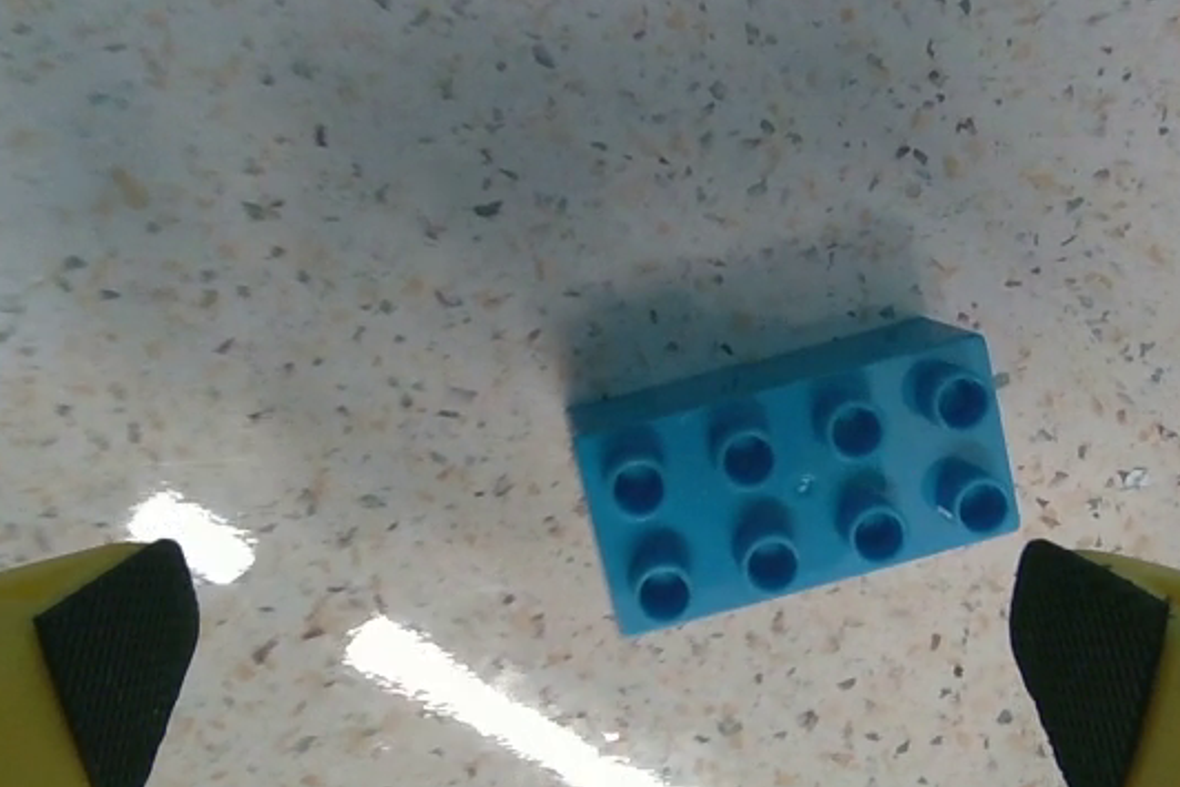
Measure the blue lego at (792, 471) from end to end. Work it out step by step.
Physical size ≈ 6.2 cm
Opposite edges: (594, 523), (1000, 418)
Size in pixels = √((1000 - 594)² + (523 - 418)²) = 419 px
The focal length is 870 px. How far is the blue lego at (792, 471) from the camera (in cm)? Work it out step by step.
Depth = focal length · physical size / size in pixels = 870 · 6.2 / 419 = 12.9 cm
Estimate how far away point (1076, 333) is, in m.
0.148
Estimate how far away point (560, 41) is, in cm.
13.8
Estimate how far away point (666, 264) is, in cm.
14.2
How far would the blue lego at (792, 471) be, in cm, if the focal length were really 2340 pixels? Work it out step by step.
Depth = focal length · physical size / size in pixels = 2340 · 6.2 / 419 = 34.6 cm
